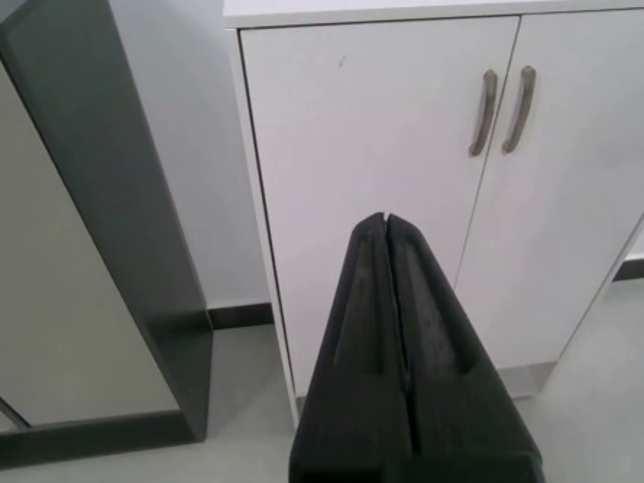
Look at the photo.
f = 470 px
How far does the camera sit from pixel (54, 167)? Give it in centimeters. The depth is 46.8 cm.
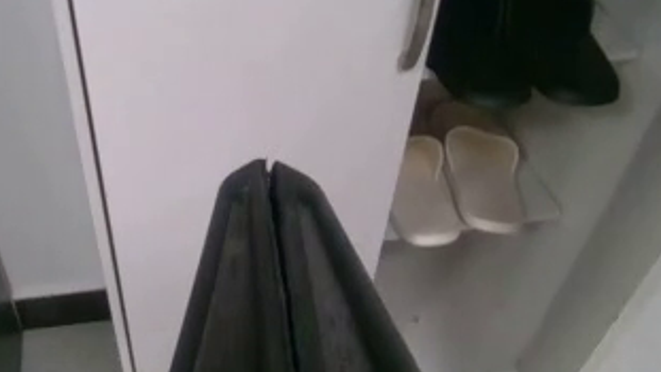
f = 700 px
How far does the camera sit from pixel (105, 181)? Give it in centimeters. The depth is 51.9 cm.
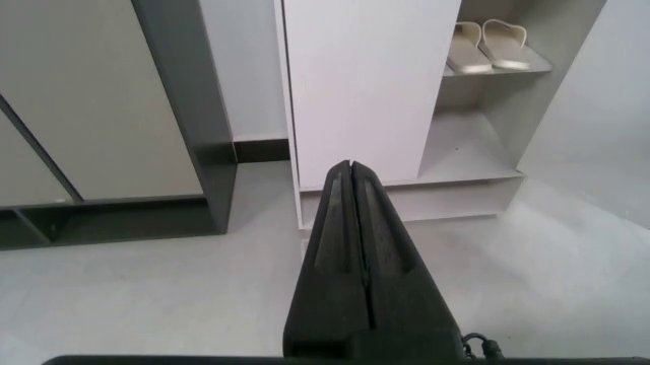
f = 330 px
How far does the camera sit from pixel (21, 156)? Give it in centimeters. The depth is 60.6 cm.
